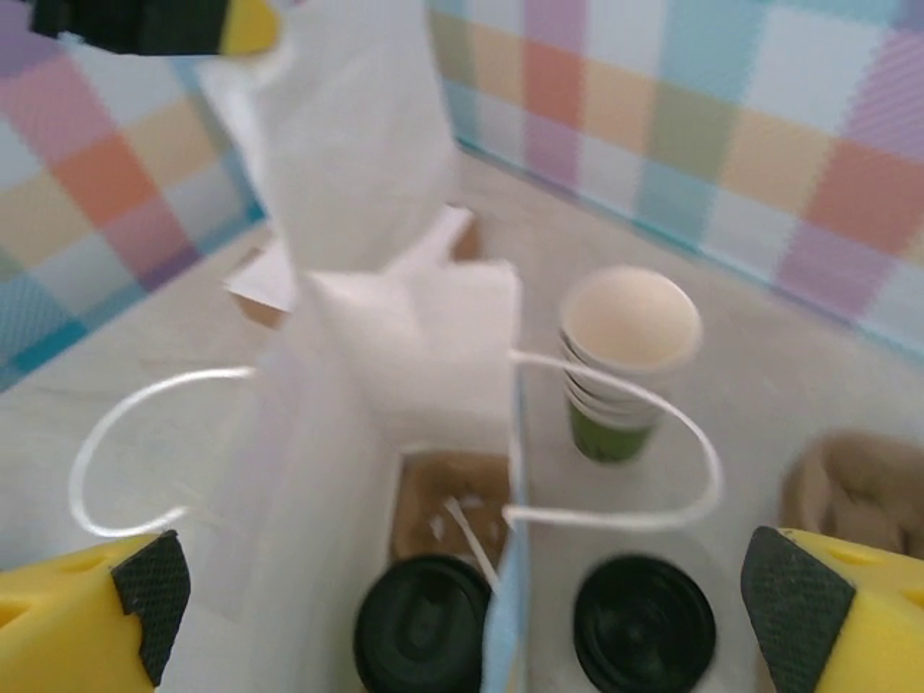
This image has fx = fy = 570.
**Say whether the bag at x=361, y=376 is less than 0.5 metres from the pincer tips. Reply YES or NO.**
YES

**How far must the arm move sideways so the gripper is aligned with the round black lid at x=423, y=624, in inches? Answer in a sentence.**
Taken left-right from the claw, the round black lid at x=423, y=624 is located 0.8 inches left.

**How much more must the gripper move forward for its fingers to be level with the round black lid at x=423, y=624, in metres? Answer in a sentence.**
Projected onto the approach axis, the distance from the fingertips to the round black lid at x=423, y=624 comes to 0.152 metres.

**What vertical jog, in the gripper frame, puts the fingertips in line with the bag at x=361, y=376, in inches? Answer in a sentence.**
The up/down move of the end effector in its own frame that lines it up with the bag at x=361, y=376 is 4.3 inches down.

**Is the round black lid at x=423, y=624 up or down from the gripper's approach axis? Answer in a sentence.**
To aim directly at the round black lid at x=423, y=624, the end effector must shift, in its own frame, down.

